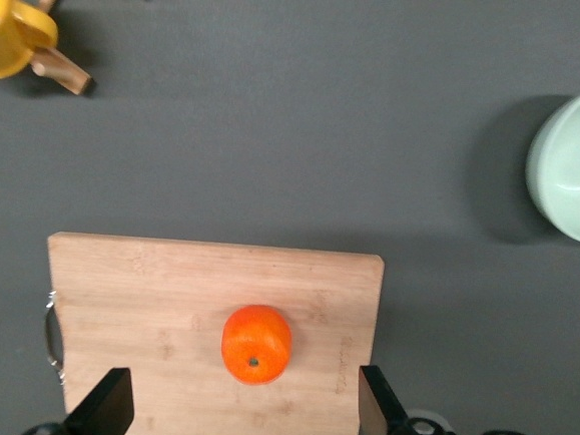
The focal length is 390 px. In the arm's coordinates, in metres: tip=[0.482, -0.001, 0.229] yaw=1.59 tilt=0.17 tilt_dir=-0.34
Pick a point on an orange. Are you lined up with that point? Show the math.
Orange: pixel (255, 336)
Spot straight below the gripper: (274, 253)
Gap right in the picture: about -0.014 m
Gap up in the picture: about -0.063 m
Picture right, in the arm's axes = (cos(yaw), sin(yaw)) = (cos(1.59), sin(1.59)) = (-0.019, 1.000)
Picture up, in the arm's axes = (-sin(yaw), cos(yaw)) = (-1.000, -0.019)
Move = gap right * picture right + gap up * picture up = -0.014 * (-0.019, 1.000) + (-0.063) * (-1.000, -0.019) = (0.063, -0.013) m
Target = tip + move = (0.482, -0.001) + (0.063, -0.013) = (0.545, -0.014) m
Length of the move = sqrt(0.063^2 + (-0.013)^2) = 0.064 m
Lined up (within 0.02 m)? 0.064 >= 0.02, so no
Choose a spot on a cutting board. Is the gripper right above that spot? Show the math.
Cutting board: pixel (144, 306)
Spot straight below the gripper: (274, 253)
Gap right in the picture: about -0.134 m
Gap up in the picture: about -0.057 m
Picture right, in the arm's axes = (cos(yaw), sin(yaw)) = (cos(1.59), sin(1.59)) = (-0.019, 1.000)
Picture up, in the arm's axes = (-sin(yaw), cos(yaw)) = (-1.000, -0.019)
Move = gap right * picture right + gap up * picture up = -0.134 * (-0.019, 1.000) + (-0.057) * (-1.000, -0.019) = (0.060, -0.133) m
Target = tip + move = (0.482, -0.001) + (0.060, -0.133) = (0.542, -0.134) m
Length of the move = sqrt(0.060^2 + (-0.133)^2) = 0.146 m
Lined up (within 0.02 m)? 0.146 >= 0.02, so no
